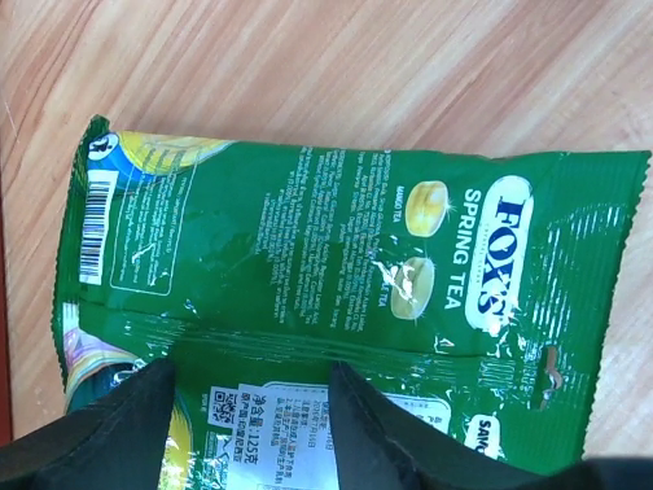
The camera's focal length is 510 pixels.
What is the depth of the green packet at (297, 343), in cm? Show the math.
Physical size ≈ 16.4 cm
Edges: (54, 328), (599, 363)
Apparent size = √((599 − 54)² + (363 − 328)²) = 546 px
Depth = focal length × physical size ÷ apparent size = 510 × 16.4 ÷ 546 = 15.3 cm
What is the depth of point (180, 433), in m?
0.154
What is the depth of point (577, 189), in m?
0.135
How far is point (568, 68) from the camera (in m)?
0.148
